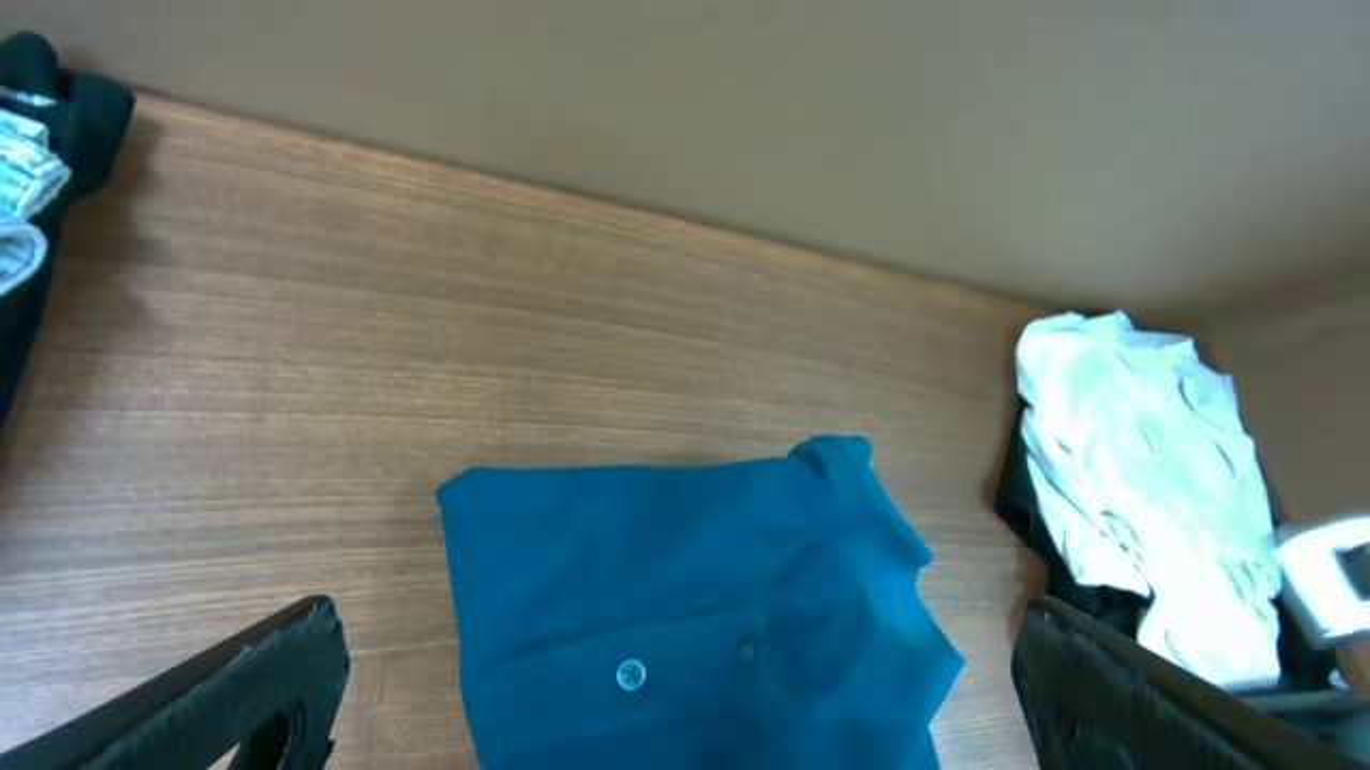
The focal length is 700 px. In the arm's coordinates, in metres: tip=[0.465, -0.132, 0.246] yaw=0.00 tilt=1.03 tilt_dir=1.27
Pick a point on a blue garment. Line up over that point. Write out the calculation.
Blue garment: at (696, 627)
Going straight down, the gripper lands at: (409, 720)
Error right in the image ≈ 0.132 m
Error up in the image ≈ 0.049 m
Image right, in the arm's axes = (cos(yaw), sin(yaw)) = (cos(0.00), sin(0.00)) = (1.000, 0.000)
Image up, in the arm's axes = (-sin(yaw), cos(yaw)) = (0.000, 1.000)
Move = error right × image right + error up × image up = 0.132 × (1.000, 0.000) + 0.049 × (0.000, 1.000) = (0.132, 0.049) m
Target = tip + move = (0.465, -0.132) + (0.132, 0.049) = (0.597, -0.083) m
Length of the move = √(0.132² + 0.049²) = 0.141 m
Lined up before moving (within 0.02 m)? 0.141 ≥ 0.02, so no
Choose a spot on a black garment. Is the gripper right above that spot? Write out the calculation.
Black garment: at (88, 116)
Going straight down, the gripper lands at: (409, 720)
Error right in the image ≈ -0.191 m
Error up in the image ≈ 0.240 m
Image right, in the arm's axes = (cos(yaw), sin(yaw)) = (cos(0.00), sin(0.00)) = (1.000, 0.000)
Image up, in the arm's axes = (-sin(yaw), cos(yaw)) = (0.000, 1.000)
Move = error right × image right + error up × image up = -0.191 × (1.000, 0.000) + 0.240 × (0.000, 1.000) = (-0.191, 0.240) m
Target = tip + move = (0.465, -0.132) + (-0.191, 0.240) = (0.274, 0.108) m
Length of the move = √((-0.191)² + 0.240²) = 0.307 m
Lined up (within 0.02 m)? 0.307 ≥ 0.02, so no
